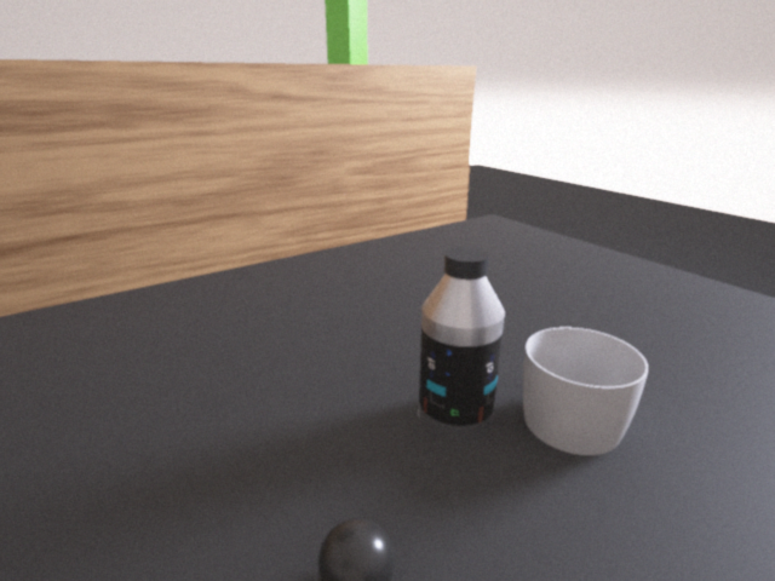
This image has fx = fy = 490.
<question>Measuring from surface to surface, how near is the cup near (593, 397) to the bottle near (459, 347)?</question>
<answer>Roughly 2 centimeters.</answer>
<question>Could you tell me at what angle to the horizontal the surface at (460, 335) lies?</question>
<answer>Roughly 90 degrees.</answer>
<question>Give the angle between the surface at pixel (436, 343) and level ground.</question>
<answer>Roughly 90 degrees.</answer>
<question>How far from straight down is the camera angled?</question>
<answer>Roughly 66 degrees.</answer>
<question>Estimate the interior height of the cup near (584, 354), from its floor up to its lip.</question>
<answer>Roughly 6 centimeters.</answer>
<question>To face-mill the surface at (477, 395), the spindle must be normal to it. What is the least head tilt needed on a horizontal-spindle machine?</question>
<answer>Roughly 0 degrees.</answer>
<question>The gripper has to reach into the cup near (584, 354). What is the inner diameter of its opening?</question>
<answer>Roughly 8 centimeters.</answer>
